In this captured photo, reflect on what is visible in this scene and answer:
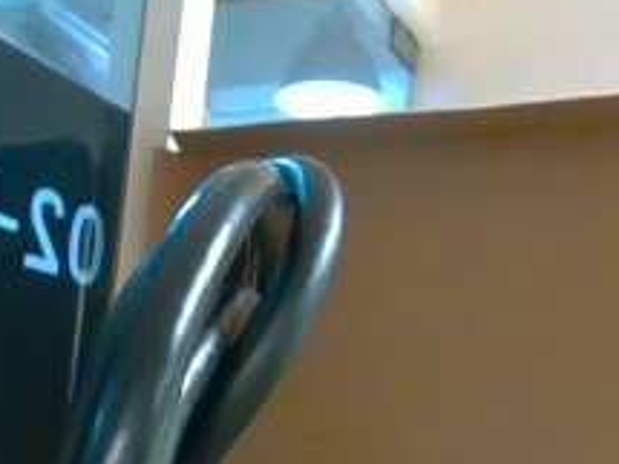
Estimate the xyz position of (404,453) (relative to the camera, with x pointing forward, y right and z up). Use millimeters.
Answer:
(890, 83, -204)

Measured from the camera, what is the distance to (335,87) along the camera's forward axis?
1.831m

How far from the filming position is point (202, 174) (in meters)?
1.042

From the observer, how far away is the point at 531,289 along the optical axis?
2.856ft

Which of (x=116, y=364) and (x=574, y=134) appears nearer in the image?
(x=116, y=364)

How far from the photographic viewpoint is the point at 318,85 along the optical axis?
5.774 ft

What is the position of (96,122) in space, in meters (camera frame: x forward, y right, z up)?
(1.030, -0.236, 0.123)

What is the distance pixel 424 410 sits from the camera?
35.03 inches

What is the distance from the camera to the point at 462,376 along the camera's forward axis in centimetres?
88.2

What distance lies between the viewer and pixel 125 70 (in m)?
1.087

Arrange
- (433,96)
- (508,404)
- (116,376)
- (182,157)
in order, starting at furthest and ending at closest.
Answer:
(433,96) > (182,157) > (508,404) > (116,376)

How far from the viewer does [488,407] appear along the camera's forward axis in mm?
868

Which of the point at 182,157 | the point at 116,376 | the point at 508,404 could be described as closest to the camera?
the point at 116,376

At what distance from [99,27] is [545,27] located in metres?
1.261

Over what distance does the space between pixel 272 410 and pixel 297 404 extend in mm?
29

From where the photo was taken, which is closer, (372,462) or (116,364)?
(116,364)

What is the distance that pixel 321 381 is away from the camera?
936 mm

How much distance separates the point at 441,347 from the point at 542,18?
1347 millimetres

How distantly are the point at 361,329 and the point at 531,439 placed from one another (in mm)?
178

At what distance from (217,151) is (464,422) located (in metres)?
0.385

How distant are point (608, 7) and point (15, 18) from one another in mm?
1457

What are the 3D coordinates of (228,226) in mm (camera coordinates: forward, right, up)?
(91, -8, 1)

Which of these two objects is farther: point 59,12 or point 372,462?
point 59,12
